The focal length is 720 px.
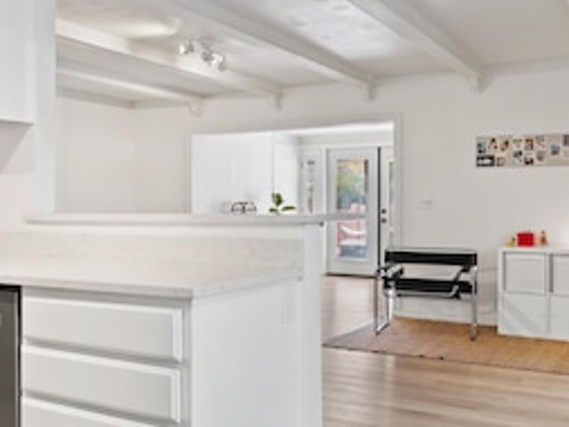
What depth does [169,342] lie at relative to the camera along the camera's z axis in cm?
190

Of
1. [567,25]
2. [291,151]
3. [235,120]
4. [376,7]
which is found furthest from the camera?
[291,151]

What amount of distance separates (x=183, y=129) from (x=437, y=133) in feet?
10.1

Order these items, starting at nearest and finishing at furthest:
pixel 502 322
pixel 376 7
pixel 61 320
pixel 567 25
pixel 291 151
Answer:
pixel 61 320 < pixel 376 7 < pixel 567 25 < pixel 502 322 < pixel 291 151

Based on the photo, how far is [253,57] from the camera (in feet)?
20.7

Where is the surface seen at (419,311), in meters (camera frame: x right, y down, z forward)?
(1.26, 0.93, 7.22)

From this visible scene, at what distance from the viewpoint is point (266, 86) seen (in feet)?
25.3

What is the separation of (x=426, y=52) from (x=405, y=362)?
241 centimetres

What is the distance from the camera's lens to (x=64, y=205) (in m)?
8.16

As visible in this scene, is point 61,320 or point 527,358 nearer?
point 61,320

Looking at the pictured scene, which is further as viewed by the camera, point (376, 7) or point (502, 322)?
point (502, 322)

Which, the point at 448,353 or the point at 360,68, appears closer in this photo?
the point at 448,353

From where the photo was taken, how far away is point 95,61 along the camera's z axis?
247 inches

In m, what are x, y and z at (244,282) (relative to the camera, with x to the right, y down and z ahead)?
(-0.12, 0.20, 2.10)

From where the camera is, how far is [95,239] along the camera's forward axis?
2820mm

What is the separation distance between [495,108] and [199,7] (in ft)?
11.6

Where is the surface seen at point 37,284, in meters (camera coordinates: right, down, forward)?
(-0.74, 0.21, 2.08)

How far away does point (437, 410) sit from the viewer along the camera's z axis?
409cm

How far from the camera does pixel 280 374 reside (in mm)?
2369

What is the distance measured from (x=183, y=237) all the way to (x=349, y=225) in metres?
9.02

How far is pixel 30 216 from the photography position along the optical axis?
3.07m

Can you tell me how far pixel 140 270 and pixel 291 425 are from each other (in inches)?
28.2

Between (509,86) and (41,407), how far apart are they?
581 cm
